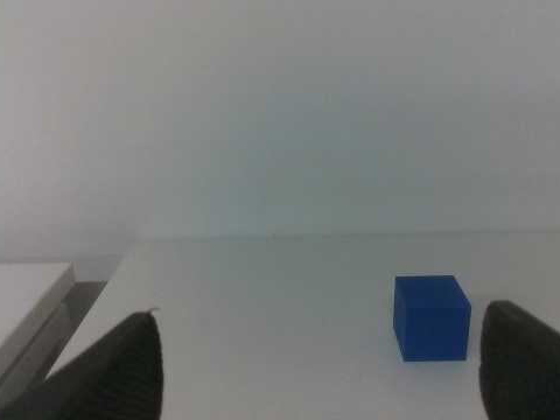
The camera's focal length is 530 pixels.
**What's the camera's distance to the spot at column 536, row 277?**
54 centimeters

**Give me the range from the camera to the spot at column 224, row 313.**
51 centimeters

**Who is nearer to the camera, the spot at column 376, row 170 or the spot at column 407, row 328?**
The spot at column 407, row 328

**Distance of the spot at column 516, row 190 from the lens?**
62 centimeters

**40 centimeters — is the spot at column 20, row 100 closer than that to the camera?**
Nope

